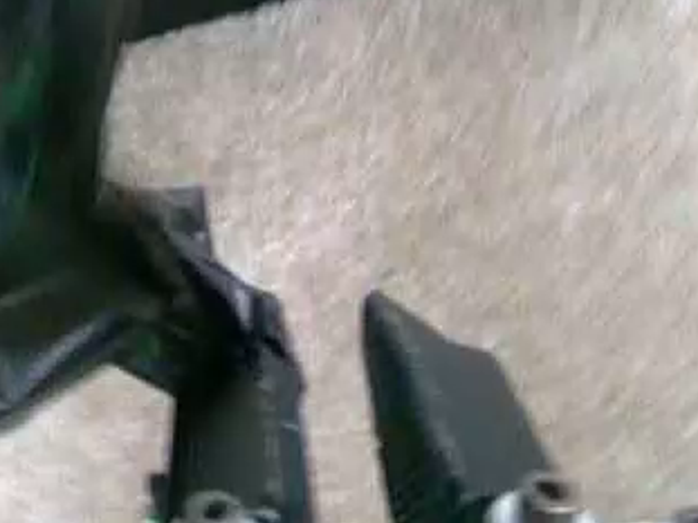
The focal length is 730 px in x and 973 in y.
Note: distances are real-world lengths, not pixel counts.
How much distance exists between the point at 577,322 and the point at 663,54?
5.17 inches

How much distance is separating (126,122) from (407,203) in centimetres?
21.5

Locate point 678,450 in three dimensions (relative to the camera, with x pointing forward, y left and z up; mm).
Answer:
(342, -143, -63)

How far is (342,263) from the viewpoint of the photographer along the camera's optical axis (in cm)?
42.3

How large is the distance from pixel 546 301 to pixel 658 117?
3.91 inches

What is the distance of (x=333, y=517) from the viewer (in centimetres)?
36.1

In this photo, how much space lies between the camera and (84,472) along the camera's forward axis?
15.91 inches

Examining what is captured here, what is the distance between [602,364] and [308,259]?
0.533ft

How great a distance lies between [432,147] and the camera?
0.44m

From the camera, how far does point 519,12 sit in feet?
1.54

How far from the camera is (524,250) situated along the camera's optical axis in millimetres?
401

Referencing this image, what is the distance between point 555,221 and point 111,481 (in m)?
0.27

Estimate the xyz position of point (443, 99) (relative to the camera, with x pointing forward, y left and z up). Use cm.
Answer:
(45.6, -5.3, 7.2)

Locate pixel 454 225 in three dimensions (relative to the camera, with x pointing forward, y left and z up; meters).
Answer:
(0.417, -0.055, 0.014)

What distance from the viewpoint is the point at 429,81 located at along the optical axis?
0.46 m

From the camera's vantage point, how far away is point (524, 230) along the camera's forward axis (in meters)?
0.41

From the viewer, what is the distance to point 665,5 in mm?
444

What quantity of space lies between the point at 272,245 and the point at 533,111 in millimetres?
159
